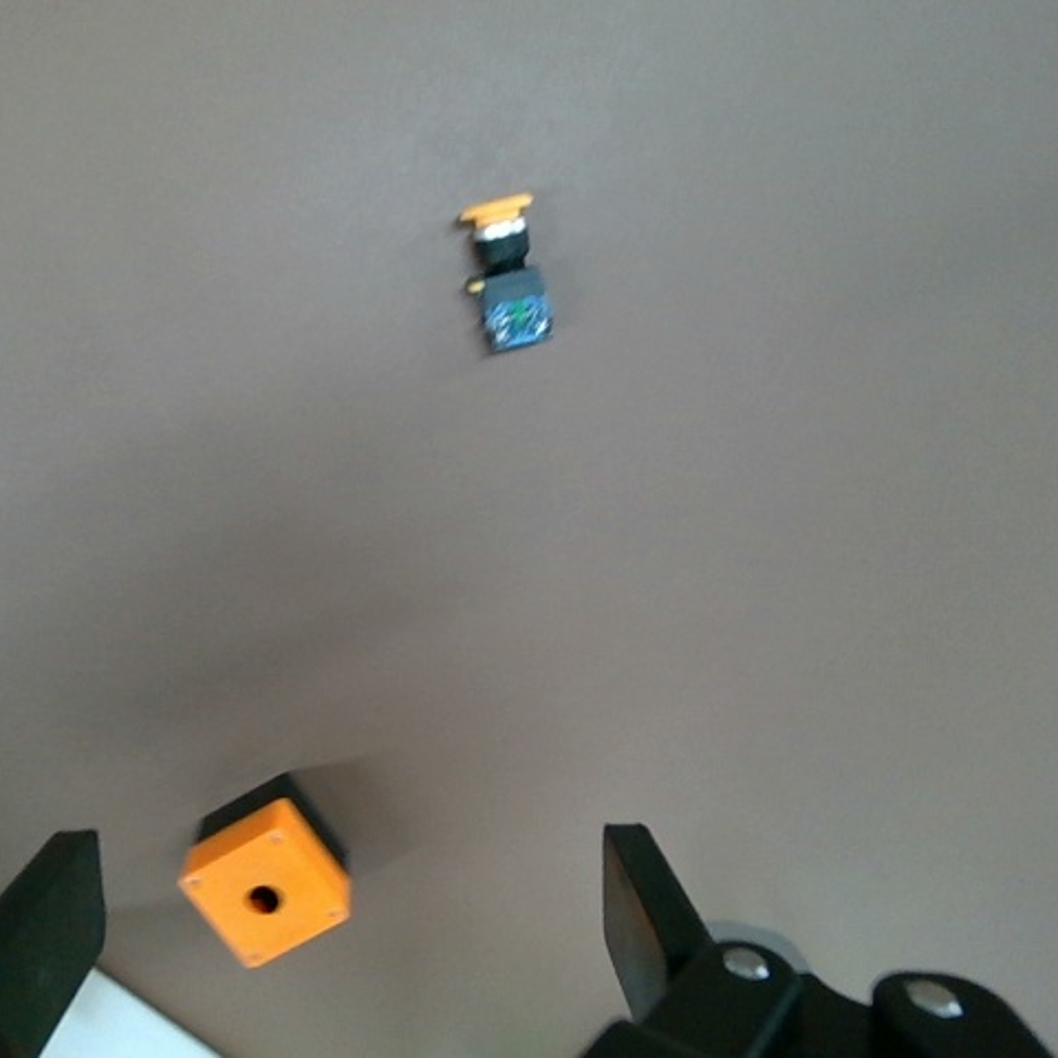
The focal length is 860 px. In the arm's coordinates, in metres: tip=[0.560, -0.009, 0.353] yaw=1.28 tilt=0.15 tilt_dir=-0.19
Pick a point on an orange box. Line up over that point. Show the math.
Orange box: at (263, 871)
Where the gripper would land: (375, 477)
Gap right in the picture ≈ -0.071 m
Gap up in the picture ≈ -0.228 m
Picture right, in the arm's axes = (cos(yaw), sin(yaw)) = (cos(1.28), sin(1.28)) = (0.287, 0.958)
Picture up, in the arm's axes = (-sin(yaw), cos(yaw)) = (-0.958, 0.287)
Move = gap right · picture right + gap up · picture up = -0.071 · (0.287, 0.958) + (-0.228) · (-0.958, 0.287) = (0.198, -0.133) m
Goal = tip + move = (0.560, -0.009) + (0.198, -0.133) = (0.758, -0.142) m
Distance to move = √(0.198² + (-0.133)²) = 0.239 m
Lined up to begin with (within 0.02 m)? 0.239 ≥ 0.02, so no
